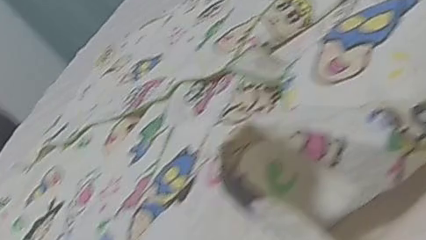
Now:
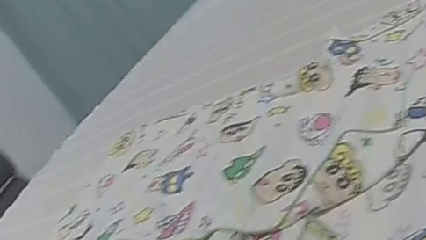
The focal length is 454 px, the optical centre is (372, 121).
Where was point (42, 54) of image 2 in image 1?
[36, 14]
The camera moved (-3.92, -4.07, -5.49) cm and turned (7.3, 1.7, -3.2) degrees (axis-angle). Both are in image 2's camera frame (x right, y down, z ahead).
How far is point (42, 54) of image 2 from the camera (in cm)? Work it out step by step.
In image 1: (36, 14)
Lens distortion: too large to triangulate
Depth ≈ 201.2 cm
